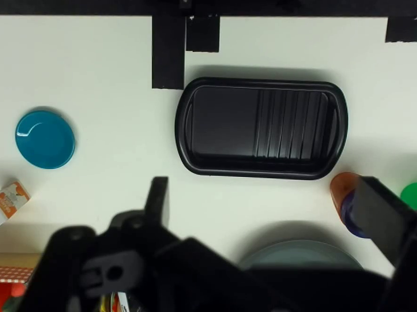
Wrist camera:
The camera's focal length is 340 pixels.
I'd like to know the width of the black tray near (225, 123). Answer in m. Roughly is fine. 0.15 m
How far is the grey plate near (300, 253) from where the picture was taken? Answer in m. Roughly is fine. It's about 0.60 m away.
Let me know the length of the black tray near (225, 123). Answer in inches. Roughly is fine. It's 10 in long.
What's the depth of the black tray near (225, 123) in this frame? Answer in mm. It's roughly 545 mm from the lens.
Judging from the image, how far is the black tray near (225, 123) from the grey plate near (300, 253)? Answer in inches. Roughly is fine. Close to 11 in.
